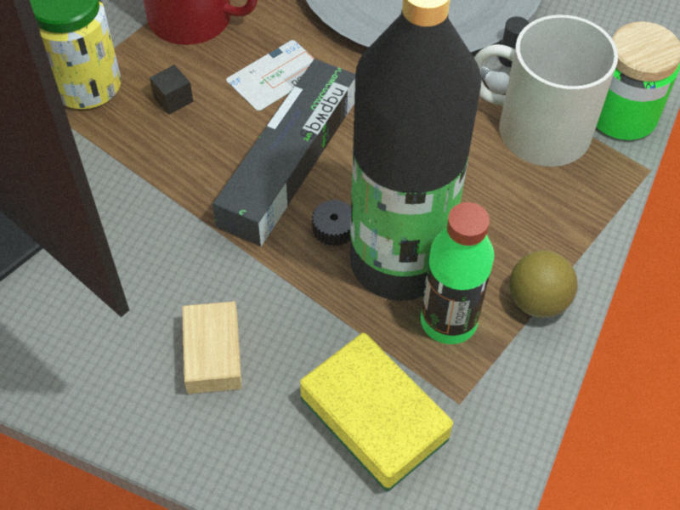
How much distance separates the camera from the jar at pixel column 639, row 80 (centimeters)?
=> 92.6
Compare the depth of the bottle at pixel column 409, row 146 and the ball at pixel column 543, row 284; which is closer to the camera?
=> bottle
Compute the depth of the block at pixel column 211, row 348 in camera coordinates. Answer in centimeters.
=> 84.0
Estimate the distance from the camera to the point at column 116, row 318. Answer in centimeters.
=> 88.3
Can you estimate how far the bottle at pixel column 409, row 146 is from the block at pixel column 211, row 348 (centimeters)?
=> 24.5
Give me the depth of the point at column 467, row 193. Answer in centimeters.
=> 95.7
How far is the point at column 662, row 196 from where the picture was taken (centimeters)?
=> 180.8
What depth would a depth sensor at the camera report for the point at column 159, row 90 (centimeters)?
=> 98.9
